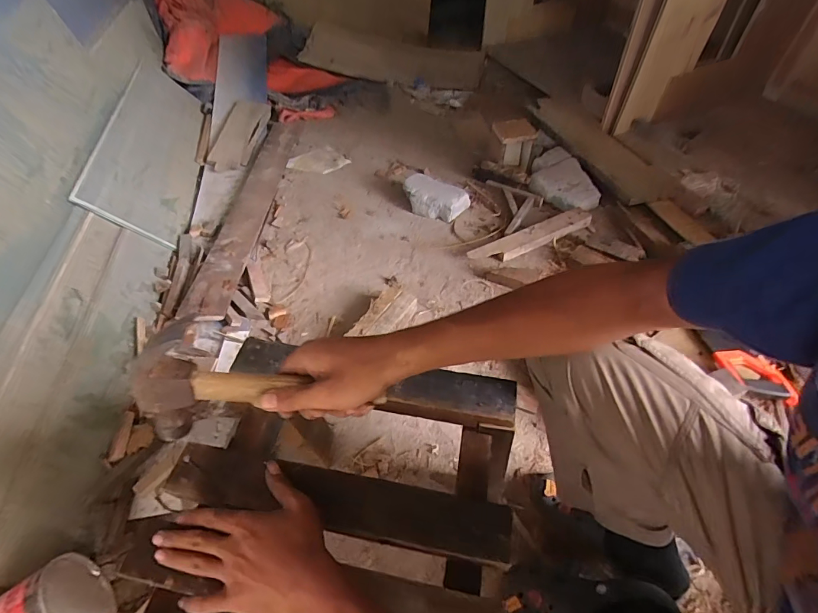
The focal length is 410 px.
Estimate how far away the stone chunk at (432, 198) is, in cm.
132.2
